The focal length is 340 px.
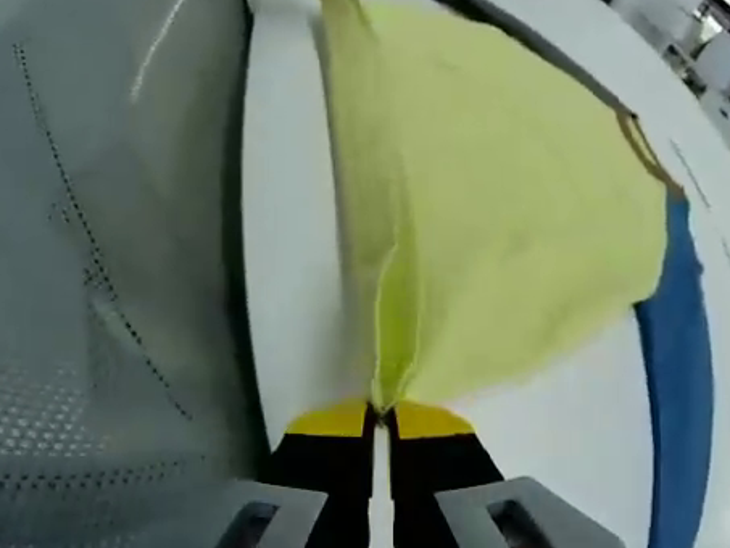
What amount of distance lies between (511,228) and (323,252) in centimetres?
11.6

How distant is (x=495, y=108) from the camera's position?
0.244 meters

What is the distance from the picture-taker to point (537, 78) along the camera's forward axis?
285 millimetres

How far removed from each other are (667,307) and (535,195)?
0.506 feet

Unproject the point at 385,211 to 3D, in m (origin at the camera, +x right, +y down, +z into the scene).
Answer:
(0.011, -0.032, 0.176)

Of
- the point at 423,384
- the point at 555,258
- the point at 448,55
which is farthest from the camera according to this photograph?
the point at 448,55

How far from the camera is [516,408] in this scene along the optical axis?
15.4 centimetres

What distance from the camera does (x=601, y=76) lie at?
0.347 m

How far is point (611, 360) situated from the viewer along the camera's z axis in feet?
0.568

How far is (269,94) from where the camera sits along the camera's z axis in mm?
208

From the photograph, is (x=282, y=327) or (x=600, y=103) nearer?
(x=282, y=327)

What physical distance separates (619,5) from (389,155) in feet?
9.768

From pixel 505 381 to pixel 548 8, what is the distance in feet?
2.280

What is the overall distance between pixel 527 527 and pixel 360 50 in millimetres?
276

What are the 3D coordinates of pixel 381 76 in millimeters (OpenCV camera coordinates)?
(11, -148, 226)

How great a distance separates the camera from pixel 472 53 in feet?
0.911

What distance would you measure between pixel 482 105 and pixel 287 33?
0.600ft

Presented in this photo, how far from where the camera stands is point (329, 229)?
175 mm

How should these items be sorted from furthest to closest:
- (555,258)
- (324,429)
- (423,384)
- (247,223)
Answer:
(555,258) > (247,223) > (423,384) > (324,429)

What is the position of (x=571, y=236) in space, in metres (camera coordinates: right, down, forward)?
(0.141, -0.024, 0.204)

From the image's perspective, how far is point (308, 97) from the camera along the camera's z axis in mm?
212

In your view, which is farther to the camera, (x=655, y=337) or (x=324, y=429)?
(x=655, y=337)

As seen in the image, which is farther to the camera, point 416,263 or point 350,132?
point 350,132
